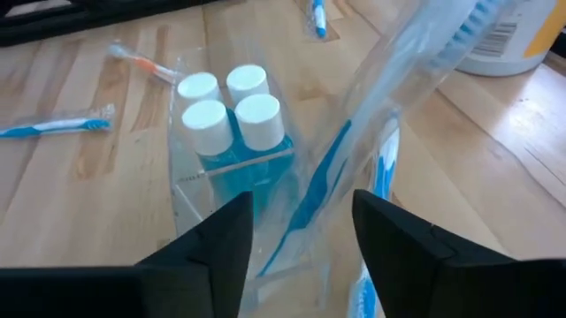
which is nearer, the white cap at pixel 205,116 or the plastic-wrapped toothbrush at pixel 118,49
(a) the plastic-wrapped toothbrush
(b) the white cap
Answer: b
Edge to edge, how wide is the white cap at pixel 205,116?
(a) 0.4 inches
(b) 0.8 inches
Answer: b
Find the real distance, not the image one, between the plastic-wrapped toothbrush at pixel 118,49 and the white cap at pixel 205,116.
(a) 7.8 inches
(b) 13.3 inches
Answer: b
